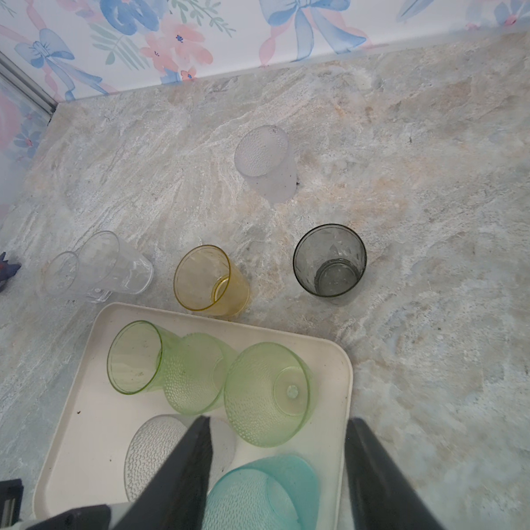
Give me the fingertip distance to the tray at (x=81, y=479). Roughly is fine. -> 44 centimeters
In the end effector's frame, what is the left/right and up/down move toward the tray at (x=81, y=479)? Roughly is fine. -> left by 25 centimeters and down by 32 centimeters
